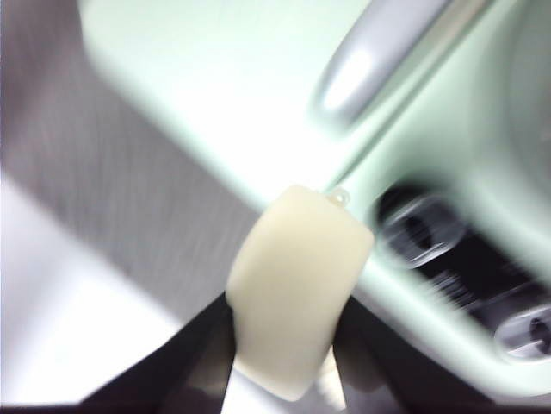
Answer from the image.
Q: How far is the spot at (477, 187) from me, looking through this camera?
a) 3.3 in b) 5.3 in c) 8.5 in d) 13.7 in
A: c) 8.5 in
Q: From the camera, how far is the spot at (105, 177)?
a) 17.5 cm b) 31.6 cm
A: b) 31.6 cm
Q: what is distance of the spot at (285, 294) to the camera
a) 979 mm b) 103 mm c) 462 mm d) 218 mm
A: b) 103 mm
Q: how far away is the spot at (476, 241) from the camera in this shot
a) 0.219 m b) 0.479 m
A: a) 0.219 m
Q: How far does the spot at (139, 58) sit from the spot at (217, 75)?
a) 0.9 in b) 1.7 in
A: b) 1.7 in
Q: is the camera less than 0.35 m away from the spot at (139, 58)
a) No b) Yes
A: b) Yes
